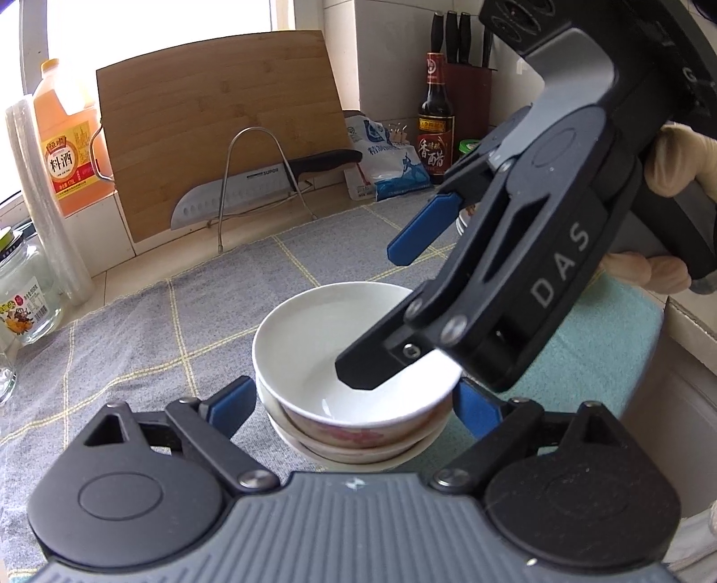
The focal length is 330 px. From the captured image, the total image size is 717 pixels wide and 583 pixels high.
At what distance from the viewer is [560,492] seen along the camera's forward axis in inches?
1.84

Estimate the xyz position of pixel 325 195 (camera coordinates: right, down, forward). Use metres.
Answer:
(-0.050, -0.181, 0.549)

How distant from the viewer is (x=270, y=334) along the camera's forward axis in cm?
17.6

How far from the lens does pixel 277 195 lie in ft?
1.46

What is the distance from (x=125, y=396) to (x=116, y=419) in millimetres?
213

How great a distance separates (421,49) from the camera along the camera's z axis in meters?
0.52

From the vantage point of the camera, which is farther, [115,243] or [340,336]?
[115,243]

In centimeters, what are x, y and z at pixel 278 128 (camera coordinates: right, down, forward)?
(-10.8, -24.8, 42.3)

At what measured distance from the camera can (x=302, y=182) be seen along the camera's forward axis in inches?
18.32

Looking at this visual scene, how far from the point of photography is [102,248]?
39.5 cm

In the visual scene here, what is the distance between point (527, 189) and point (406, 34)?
24.89 inches

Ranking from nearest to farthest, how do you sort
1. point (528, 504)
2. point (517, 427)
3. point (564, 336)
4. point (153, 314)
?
point (528, 504) < point (517, 427) < point (564, 336) < point (153, 314)

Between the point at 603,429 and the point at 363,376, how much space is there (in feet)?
0.28

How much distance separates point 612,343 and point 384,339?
0.30 meters

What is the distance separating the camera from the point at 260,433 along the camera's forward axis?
21.9 cm

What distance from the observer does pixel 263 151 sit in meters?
0.41

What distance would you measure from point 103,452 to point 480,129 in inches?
27.45

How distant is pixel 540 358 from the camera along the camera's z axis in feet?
0.85

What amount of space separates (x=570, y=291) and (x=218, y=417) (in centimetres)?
11.1

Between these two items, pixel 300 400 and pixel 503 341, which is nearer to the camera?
pixel 503 341

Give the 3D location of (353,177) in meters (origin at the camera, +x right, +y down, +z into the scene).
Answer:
(-0.002, -0.205, 0.526)

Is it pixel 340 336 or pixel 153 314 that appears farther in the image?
pixel 153 314

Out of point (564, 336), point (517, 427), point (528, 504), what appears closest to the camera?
point (528, 504)
